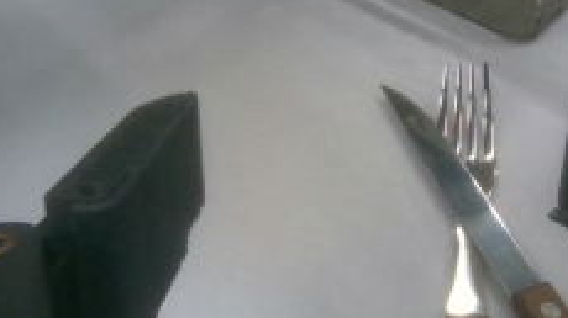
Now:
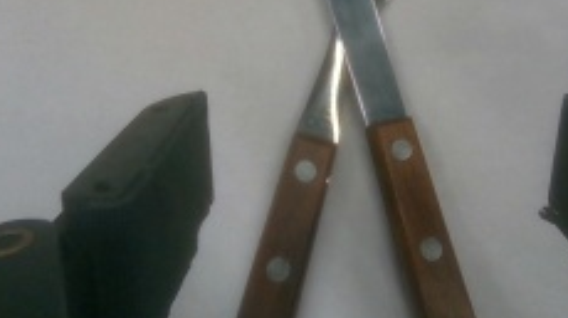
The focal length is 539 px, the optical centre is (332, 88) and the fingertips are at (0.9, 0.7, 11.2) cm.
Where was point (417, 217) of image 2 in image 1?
out of view
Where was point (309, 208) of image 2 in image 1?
out of view
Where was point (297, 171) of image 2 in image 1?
out of view
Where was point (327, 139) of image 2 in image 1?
[477, 313]
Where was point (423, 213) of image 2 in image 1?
out of view
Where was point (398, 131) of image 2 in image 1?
[541, 295]
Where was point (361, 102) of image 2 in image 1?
[498, 275]
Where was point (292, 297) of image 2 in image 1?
out of view
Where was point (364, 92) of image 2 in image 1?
[497, 267]
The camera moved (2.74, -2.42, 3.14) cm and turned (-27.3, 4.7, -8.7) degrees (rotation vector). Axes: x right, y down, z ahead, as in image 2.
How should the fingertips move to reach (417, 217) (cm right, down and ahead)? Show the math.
Match in image 1: out of view, so can't triangulate
Estimated depth ≈ 14.3 cm
Right of the camera = (x − centre x) × depth / focal length = (417 − 332) × 14.3 / 539 = 2.3 cm
Down from the camera = (y − centre y) × depth / focal length = (217 − 88) × 14.3 / 539 = 3.4 cm
Offset = (right, down, depth) − fingertips = (2.3, 3.4, 14.3) − (0.9, 0.7, 11.2) = (1.4, 2.7, 3.1) cm
Is that point where the fingertips would close? no
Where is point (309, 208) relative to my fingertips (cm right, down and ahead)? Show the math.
Match in image 1: out of view, so can't triangulate
Estimated depth ≈ 14.5 cm
Right of the camera = (x − centre x) × depth / focal length = (309 − 332) × 14.5 / 539 = -0.6 cm
Down from the camera = (y − centre y) × depth / focal length = (208 − 88) × 14.5 / 539 = 3.2 cm
Offset = (right, down, depth) − fingertips = (-0.6, 3.2, 14.5) − (0.9, 0.7, 11.2) = (-1.5, 2.5, 3.3) cm
Is that point where the fingertips would close? no
